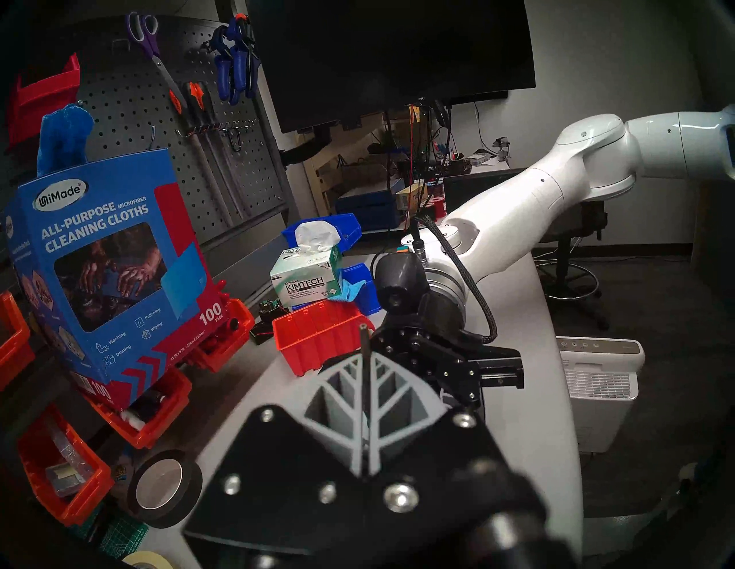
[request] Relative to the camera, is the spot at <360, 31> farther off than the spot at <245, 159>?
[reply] No.
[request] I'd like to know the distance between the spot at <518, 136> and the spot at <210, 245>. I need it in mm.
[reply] Approximately 2237 millimetres.
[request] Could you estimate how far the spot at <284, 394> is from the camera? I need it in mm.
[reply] Approximately 441 millimetres.
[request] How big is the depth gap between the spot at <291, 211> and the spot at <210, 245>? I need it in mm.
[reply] Approximately 245 millimetres.
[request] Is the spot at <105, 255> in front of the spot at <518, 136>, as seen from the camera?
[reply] Yes.
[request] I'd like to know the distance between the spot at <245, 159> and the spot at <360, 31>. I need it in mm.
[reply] Approximately 387 millimetres.
